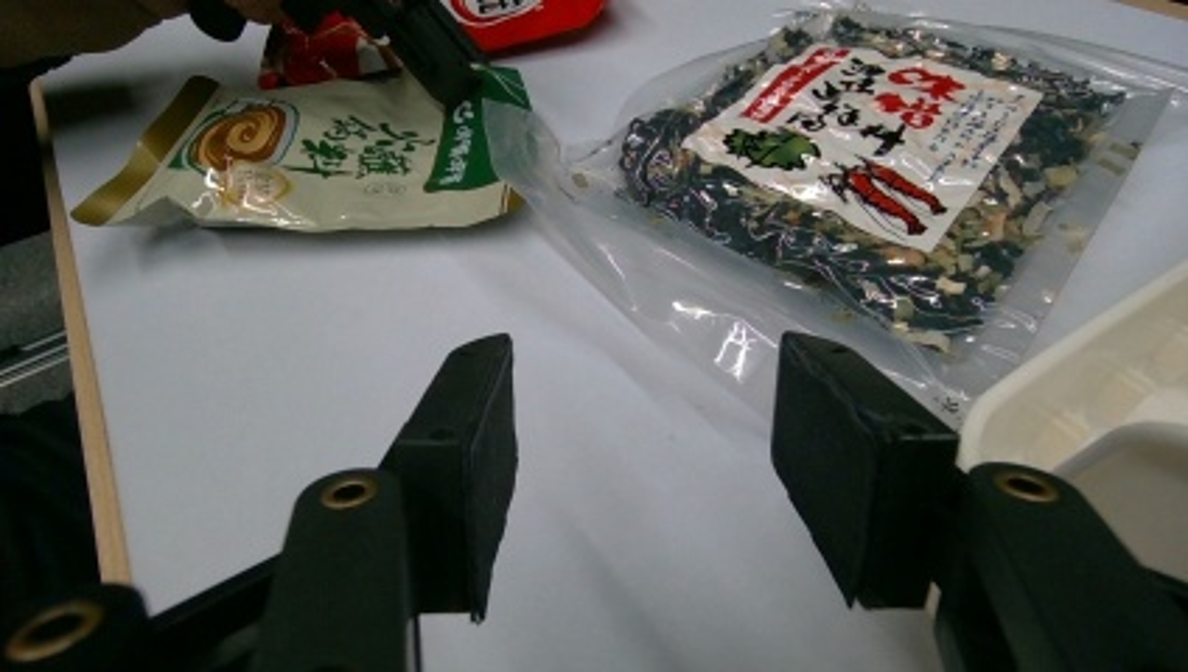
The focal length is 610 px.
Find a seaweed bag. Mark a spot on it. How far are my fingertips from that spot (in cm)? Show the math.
Where the fingertips would meet: pixel (641, 371), depth: about 11.2 cm
Seaweed bag: pixel (853, 183), depth: about 21.9 cm
Forward = object depth - fingertip depth = 21.9 - 11.2 = 10.7 cm
Right of the fingertips: about 8.5 cm
Down from the fingertips: about -6.2 cm
Straight-line distance = sqrt(forward^2 + right^2 + down^2) = sqrt(10.7^2 + 8.5^2 + (-6.2)^2) = 15.0 cm
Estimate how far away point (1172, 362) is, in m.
0.16
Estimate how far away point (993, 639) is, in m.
0.06
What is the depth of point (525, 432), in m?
0.18
